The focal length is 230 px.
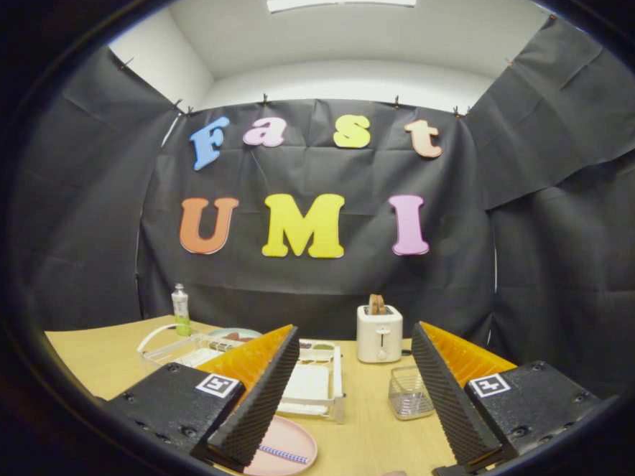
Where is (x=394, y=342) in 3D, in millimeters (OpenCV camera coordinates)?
(193, 324, 538)

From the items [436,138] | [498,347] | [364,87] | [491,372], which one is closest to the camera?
[491,372]

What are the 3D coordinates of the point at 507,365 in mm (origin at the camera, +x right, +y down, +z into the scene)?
(81, 68, 61)

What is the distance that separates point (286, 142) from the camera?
3.412 ft

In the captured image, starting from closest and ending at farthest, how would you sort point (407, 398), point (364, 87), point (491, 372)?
point (491, 372)
point (407, 398)
point (364, 87)

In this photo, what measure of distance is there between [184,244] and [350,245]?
0.786 m

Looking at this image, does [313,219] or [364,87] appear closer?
[313,219]

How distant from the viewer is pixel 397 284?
35.37 inches

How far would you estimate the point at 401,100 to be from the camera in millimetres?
1099

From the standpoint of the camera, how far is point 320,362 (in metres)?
0.558

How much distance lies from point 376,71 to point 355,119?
0.732 m

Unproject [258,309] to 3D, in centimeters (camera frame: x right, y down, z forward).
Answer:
(-25.7, 34.2, 91.5)

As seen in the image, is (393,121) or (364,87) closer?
(393,121)

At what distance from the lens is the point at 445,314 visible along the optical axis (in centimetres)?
84.7

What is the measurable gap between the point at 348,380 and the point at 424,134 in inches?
49.15

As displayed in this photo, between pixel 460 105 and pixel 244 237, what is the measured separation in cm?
156.9

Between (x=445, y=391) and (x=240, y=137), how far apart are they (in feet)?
4.257

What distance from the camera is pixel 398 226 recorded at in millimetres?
935

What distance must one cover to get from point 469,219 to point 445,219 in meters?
0.122

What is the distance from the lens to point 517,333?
1.923ft

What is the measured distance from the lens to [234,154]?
1048mm

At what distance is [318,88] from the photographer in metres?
1.194

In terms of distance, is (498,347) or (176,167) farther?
(176,167)
